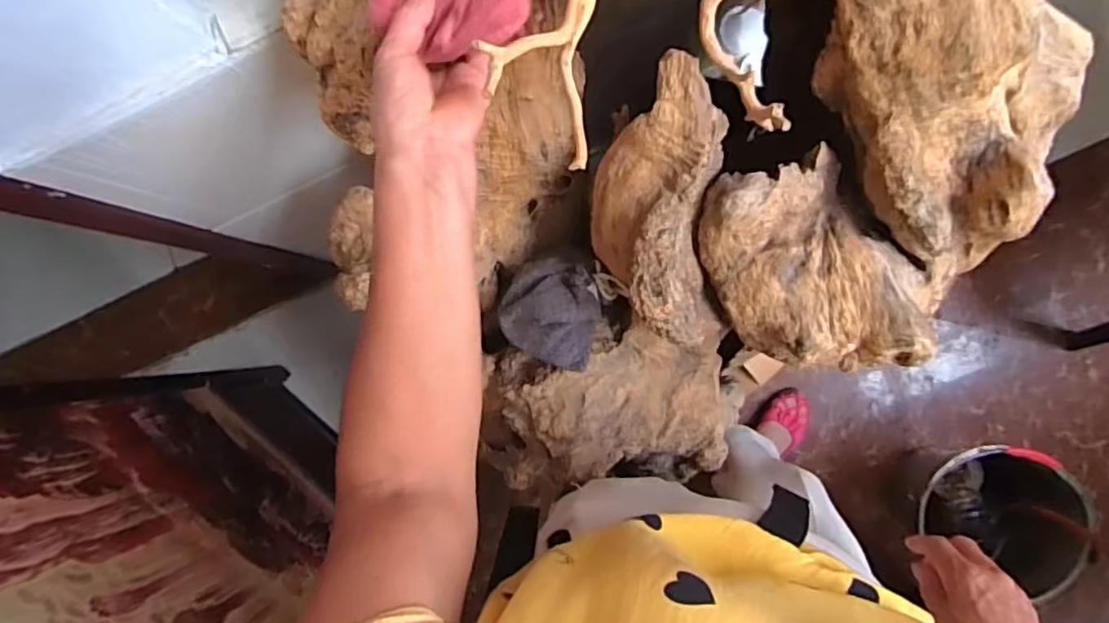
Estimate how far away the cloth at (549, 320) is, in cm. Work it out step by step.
Edges: (555, 255), (556, 368)
Actual size ≈ 11.5 cm
Size in pixels = √((556 - 555)² + (368 - 255)²) = 113 px
Focal length ≈ 630 px
Distance from the camera = focal length · actual size / size in pixels = 630 · 11.5 / 113 = 64.1 cm
